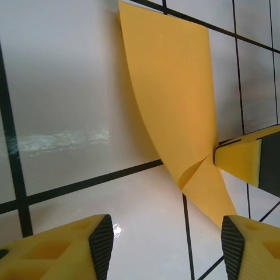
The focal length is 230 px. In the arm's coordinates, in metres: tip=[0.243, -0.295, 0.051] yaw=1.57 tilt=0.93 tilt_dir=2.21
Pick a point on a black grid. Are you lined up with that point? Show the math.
Black grid: at (7, 116)
Where the gripper would land if it went straight down: (108, 207)
Error right in the picture ≈ -0.047 m
Error up in the picture ≈ 0.044 m
Picture right, in the arm's axes = (cos(yaw), sin(yaw)) = (cos(1.57), sin(1.57)) = (0.001, 1.000)
Picture up, in the arm's axes = (-sin(yaw), cos(yaw)) = (-1.000, 0.001)
Move = error right · picture right + error up · picture up = -0.047 · (0.001, 1.000) + 0.044 · (-1.000, 0.001) = (-0.044, -0.047) m
New position = tip + move = (0.243, -0.295) + (-0.044, -0.047) = (0.199, -0.342) m
Length of the move = √((-0.044)² + (-0.047)²) = 0.064 m
Lined up (within 0.02 m)? 0.064 ≥ 0.02, so no
